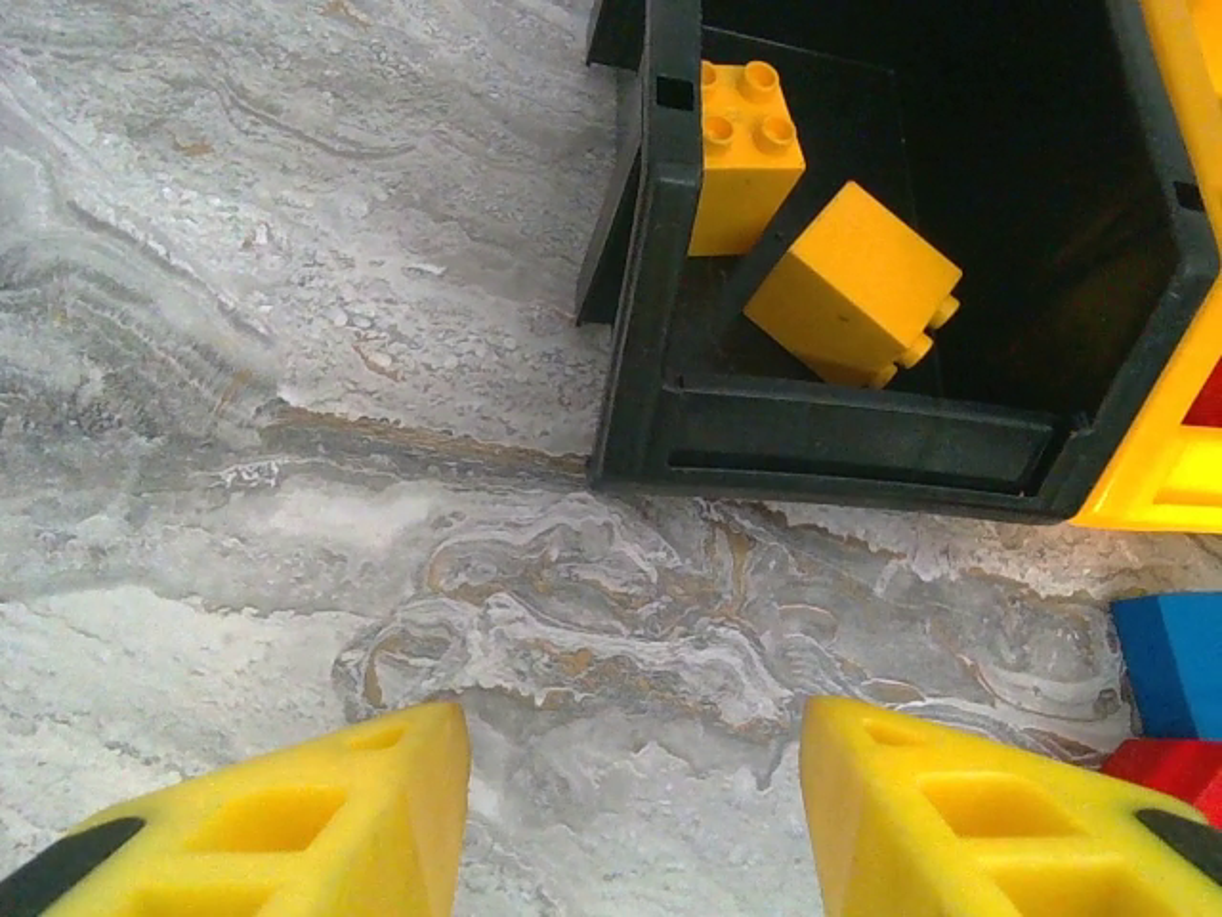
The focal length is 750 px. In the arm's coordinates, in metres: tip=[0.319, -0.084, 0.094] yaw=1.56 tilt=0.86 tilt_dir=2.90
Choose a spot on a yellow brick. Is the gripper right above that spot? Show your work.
Yellow brick: at (753, 153)
Spot straight below the gripper: (539, 748)
Gap right in the image ≈ 0.040 m
Gap up in the image ≈ 0.134 m
Image right, in the arm's axes = (cos(yaw), sin(yaw)) = (cos(1.56), sin(1.56)) = (0.011, 1.000)
Image up, in the arm's axes = (-sin(yaw), cos(yaw)) = (-1.000, 0.011)
Move = gap right * image right + gap up * image up = 0.040 * (0.011, 1.000) + 0.134 * (-1.000, 0.011) = (-0.134, 0.041) m
Target = tip + move = (0.319, -0.084) + (-0.134, 0.041) = (0.185, -0.043) m
Distance to move = sqrt((-0.134)^2 + 0.041^2) = 0.140 m
Lined up (within 0.02 m)? 0.140 >= 0.02, so no
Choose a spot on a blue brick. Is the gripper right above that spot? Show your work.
Blue brick: at (1169, 631)
Spot straight below the gripper: (539, 748)
Gap right in the image ≈ 0.164 m
Gap up in the image ≈ 0.029 m
Image right, in the arm's axes = (cos(yaw), sin(yaw)) = (cos(1.56), sin(1.56)) = (0.011, 1.000)
Image up, in the arm's axes = (-sin(yaw), cos(yaw)) = (-1.000, 0.011)
Move = gap right * image right + gap up * image up = 0.164 * (0.011, 1.000) + 0.029 * (-1.000, 0.011) = (-0.027, 0.164) m
Target = tip + move = (0.319, -0.084) + (-0.027, 0.164) = (0.292, 0.080) m
Distance to move = sqrt((-0.027)^2 + 0.164^2) = 0.166 m
Lined up (within 0.02 m)? 0.166 >= 0.02, so no
